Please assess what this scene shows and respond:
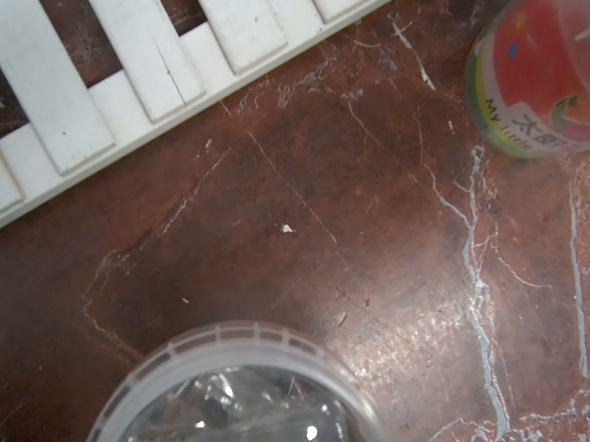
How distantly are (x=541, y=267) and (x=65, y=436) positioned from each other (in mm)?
188

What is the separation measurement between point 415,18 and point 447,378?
12.8 centimetres

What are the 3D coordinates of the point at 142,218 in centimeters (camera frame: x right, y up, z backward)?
(-5.5, 0.0, -13.4)

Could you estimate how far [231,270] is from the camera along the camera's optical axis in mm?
139

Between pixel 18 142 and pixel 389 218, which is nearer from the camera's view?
pixel 18 142

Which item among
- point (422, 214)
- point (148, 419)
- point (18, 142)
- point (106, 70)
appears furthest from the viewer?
point (422, 214)

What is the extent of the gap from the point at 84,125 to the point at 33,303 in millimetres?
61

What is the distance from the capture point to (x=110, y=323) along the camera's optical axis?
13.0 centimetres

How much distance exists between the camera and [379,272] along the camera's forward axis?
0.15 m

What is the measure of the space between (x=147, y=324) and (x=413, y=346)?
0.10 meters

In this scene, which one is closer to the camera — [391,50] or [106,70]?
[106,70]

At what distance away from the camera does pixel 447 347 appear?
153 mm

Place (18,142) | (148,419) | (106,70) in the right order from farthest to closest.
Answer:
(106,70)
(18,142)
(148,419)

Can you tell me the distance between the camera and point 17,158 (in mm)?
113

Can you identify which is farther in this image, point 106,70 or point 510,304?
point 510,304

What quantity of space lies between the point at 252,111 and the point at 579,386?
0.16m

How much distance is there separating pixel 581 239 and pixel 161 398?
16.8 cm

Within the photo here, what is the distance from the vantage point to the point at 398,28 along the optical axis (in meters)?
0.16

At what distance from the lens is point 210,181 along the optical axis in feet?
0.46

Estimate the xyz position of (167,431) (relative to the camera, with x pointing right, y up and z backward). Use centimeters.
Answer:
(-2.6, -4.0, -7.4)

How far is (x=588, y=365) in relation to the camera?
0.16 meters

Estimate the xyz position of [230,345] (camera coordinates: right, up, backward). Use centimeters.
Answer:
(-1.3, -2.4, -7.6)

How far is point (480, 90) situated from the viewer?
15.1 centimetres
